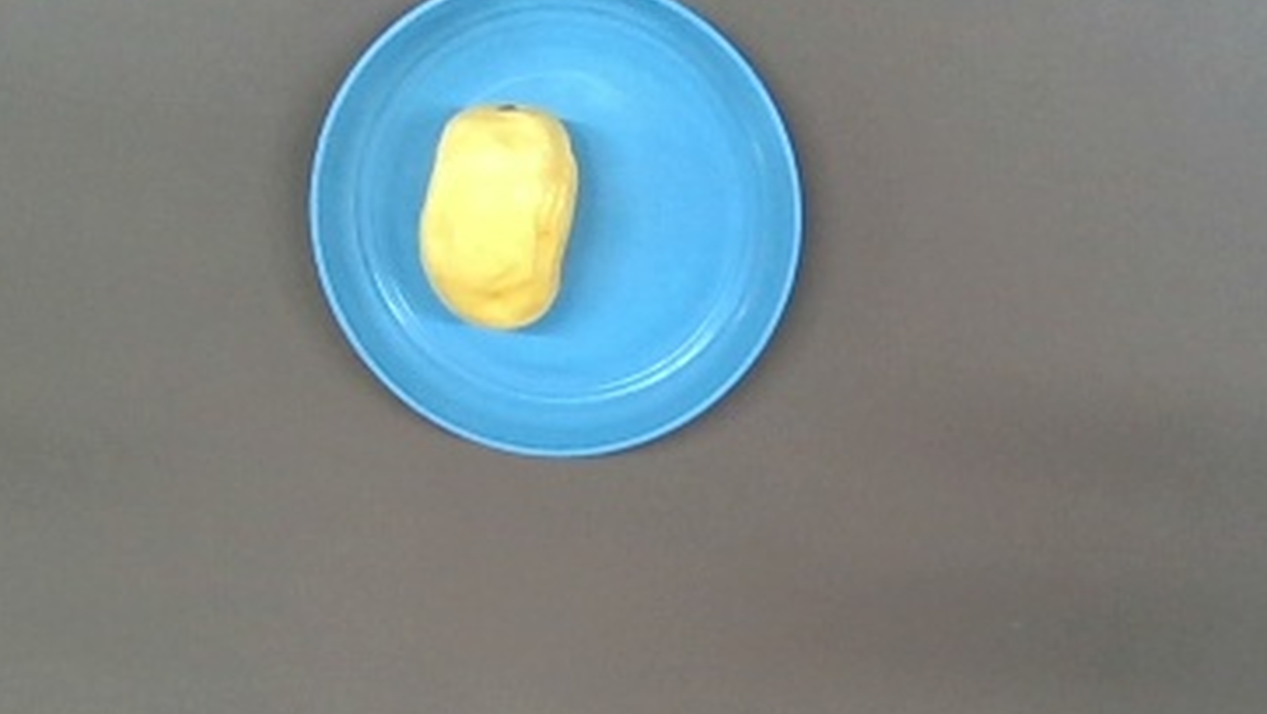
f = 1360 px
The width of the potato is 5.6 centimetres.
The longest side of the potato is approximately 8.6 centimetres.
The plate @ (691, 225) and the potato @ (502, 218) are 8.7 centimetres apart.
